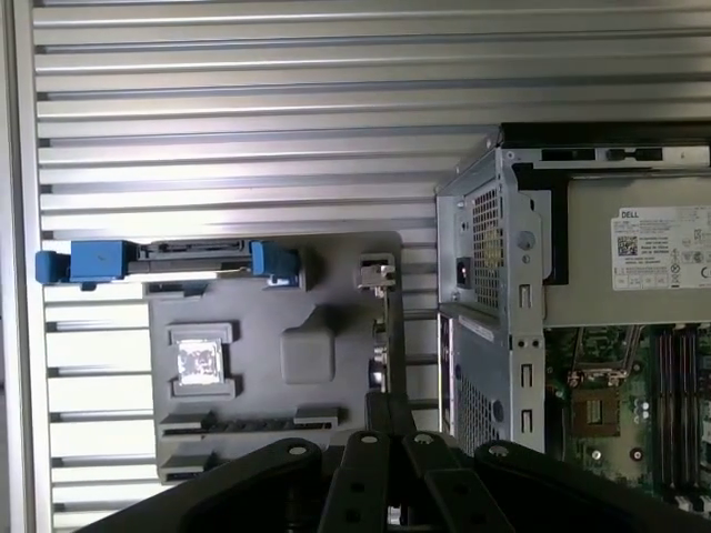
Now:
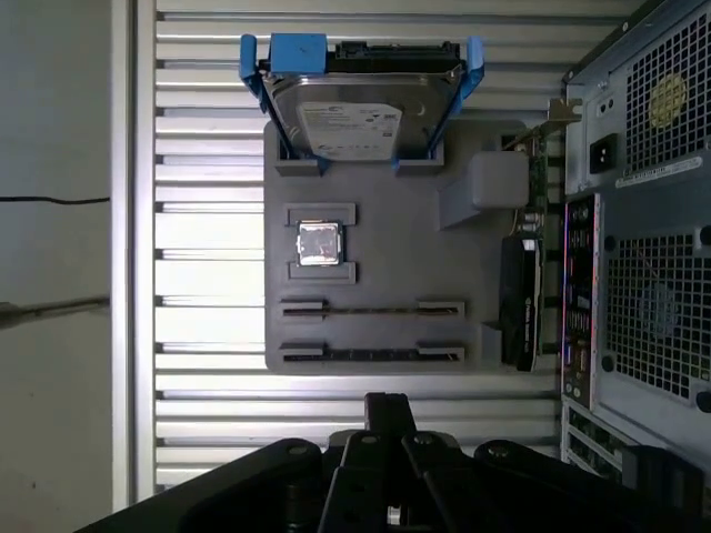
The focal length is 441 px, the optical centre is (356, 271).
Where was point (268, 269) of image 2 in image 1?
[155, 385]
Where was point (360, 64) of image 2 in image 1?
[158, 265]
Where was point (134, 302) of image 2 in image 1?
[31, 420]
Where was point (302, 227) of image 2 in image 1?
[182, 348]
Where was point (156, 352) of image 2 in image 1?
[52, 467]
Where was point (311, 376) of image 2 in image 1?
hidden
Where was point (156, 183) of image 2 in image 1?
[46, 305]
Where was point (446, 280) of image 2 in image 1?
[325, 390]
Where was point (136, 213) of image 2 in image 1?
[28, 339]
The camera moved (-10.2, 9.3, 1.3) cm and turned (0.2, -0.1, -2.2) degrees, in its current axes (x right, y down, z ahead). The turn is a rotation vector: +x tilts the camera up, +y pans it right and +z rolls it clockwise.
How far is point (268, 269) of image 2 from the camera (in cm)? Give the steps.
Same point in image 1: (155, 385)
Lens distortion: small
Corrected for the turn = (155, 385) rotated by (-0.2, 0.1, 2.2) degrees = (151, 379)
Disparity in x = 151 − 268 = -117 px
Pixels from centre = 151 − 356 = -205 px
Depth = (focal length × move right − pixels from centre × move ahead) / disparity = (441 × (-10.2) − (-205) × 1.3) / (-117) = (-4498.2 − (-266.5)) / (-117) = -4231.7 / (-117) = 36.2 cm
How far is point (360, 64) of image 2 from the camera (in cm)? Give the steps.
Same point in image 1: (158, 265)
Lens distortion: small
Corrected for the turn = (158, 265) rotated by (-0.2, 0.1, 2.2) degrees = (159, 259)
Disparity in x = 159 − 360 = -201 px
Pixels from centre = 159 − 356 = -197 px
Depth = (focal length × move right − pixels from centre × move ahead) / disparity = (441 × (-10.2) − (-197) × 1.3) / (-201) = (-4498.2 − (-256.1)) / (-201) = -4242.1 / (-201) = 21.1 cm
